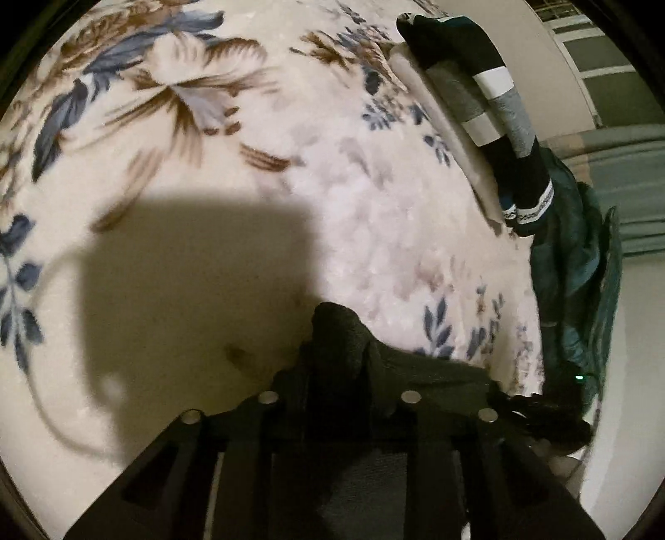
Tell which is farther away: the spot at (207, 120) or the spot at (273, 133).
the spot at (273, 133)
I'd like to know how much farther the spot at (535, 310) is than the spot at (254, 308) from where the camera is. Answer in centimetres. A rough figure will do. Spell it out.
thirty-nine centimetres
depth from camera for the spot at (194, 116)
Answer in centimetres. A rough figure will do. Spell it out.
nine centimetres
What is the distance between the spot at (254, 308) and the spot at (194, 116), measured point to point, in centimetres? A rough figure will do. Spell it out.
ten centimetres
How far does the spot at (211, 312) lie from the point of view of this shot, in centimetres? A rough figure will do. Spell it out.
ten centimetres
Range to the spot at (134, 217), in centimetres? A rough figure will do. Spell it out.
eight centimetres
